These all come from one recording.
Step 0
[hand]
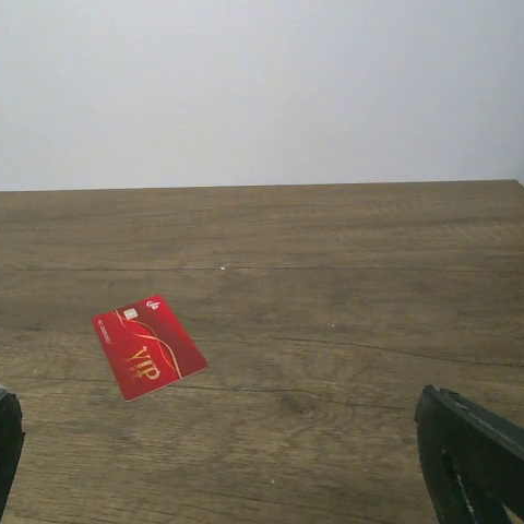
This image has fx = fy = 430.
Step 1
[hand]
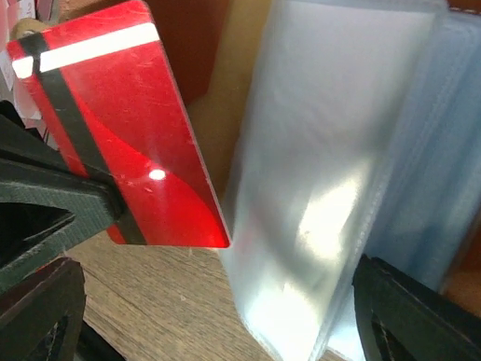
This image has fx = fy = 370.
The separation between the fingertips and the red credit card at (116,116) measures 0.058 meters.
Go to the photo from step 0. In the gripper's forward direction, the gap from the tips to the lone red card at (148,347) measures 0.158 meters.
